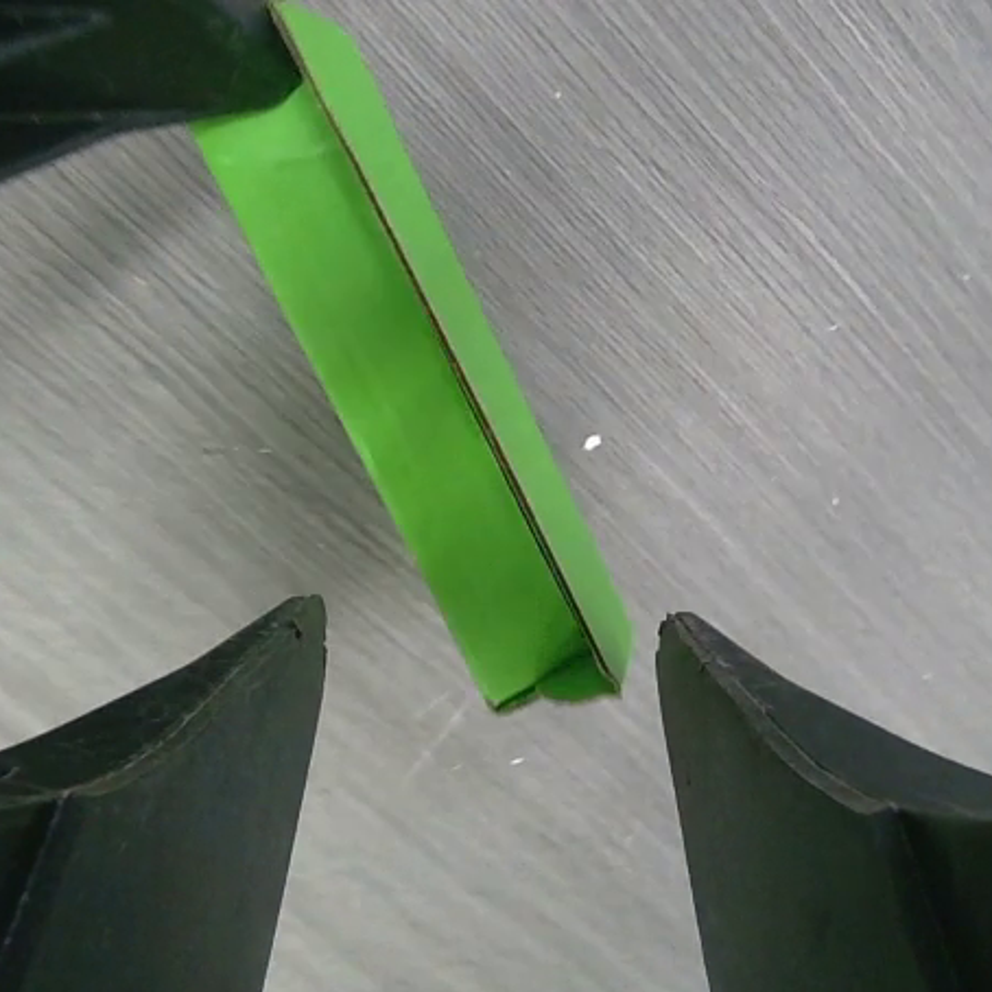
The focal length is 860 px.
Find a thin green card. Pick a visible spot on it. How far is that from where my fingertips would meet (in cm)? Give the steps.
Where the fingertips would meet: pixel (487, 627), depth: about 14.9 cm
Thin green card: pixel (317, 180), depth: about 14.6 cm
Ahead = object depth - fingertip depth = 14.6 - 14.9 = -0.3 cm
Right of the fingertips: about -2.9 cm
Down from the fingertips: about -7.7 cm
Straight-line distance = sqrt(ahead^2 + right^2 + down^2) = sqrt((-0.3)^2 + (-2.9)^2 + (-7.7)^2) = 8.2 cm
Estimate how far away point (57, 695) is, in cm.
22.5
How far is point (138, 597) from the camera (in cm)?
22.6
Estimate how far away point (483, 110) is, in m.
0.228
